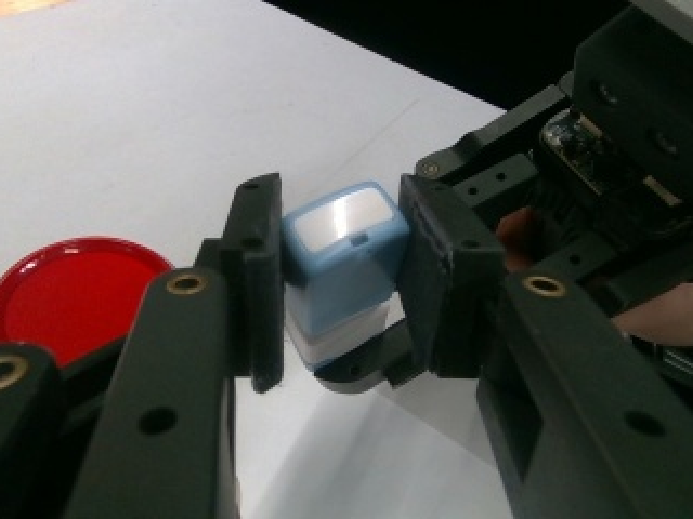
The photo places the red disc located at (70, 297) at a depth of 18.5 cm.
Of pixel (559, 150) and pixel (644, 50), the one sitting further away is pixel (559, 150).
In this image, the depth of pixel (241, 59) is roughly 39.8 cm.
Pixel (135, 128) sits 29.4 cm from the camera.
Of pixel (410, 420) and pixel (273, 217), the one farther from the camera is pixel (410, 420).
